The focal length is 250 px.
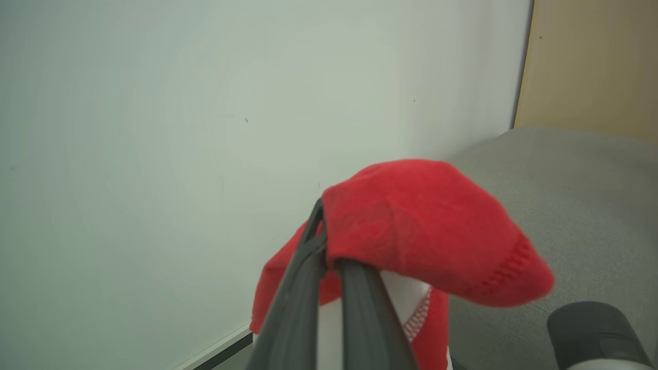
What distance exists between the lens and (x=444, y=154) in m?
1.088

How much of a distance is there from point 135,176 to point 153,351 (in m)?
0.412

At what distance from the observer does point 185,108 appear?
456mm

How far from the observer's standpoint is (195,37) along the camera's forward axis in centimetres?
43.0

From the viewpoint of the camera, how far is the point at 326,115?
66.0 centimetres

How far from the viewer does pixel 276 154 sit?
60.4 centimetres

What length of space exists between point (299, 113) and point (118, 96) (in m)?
0.353

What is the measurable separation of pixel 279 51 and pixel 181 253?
48.7 cm

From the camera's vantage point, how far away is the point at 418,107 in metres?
0.887

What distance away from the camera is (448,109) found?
1001 millimetres

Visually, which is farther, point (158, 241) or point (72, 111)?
point (158, 241)

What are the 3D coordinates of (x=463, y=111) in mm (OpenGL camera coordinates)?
(564, 364, -1050)

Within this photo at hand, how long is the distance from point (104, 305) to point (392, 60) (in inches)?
36.53

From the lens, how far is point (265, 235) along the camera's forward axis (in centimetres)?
64.8

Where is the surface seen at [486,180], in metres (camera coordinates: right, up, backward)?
(0.457, 0.047, -0.729)

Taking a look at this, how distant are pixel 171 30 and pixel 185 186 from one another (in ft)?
0.916

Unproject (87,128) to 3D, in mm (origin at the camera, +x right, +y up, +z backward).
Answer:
(-392, 109, -376)

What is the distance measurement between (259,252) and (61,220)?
1.271 ft

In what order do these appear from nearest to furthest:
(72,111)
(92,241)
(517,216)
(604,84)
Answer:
(72,111) → (92,241) → (517,216) → (604,84)

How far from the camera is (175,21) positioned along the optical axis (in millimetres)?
404

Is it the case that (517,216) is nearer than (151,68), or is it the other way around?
(151,68)

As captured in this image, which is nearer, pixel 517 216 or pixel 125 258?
pixel 125 258

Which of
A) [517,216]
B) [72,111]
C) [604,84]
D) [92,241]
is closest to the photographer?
[72,111]
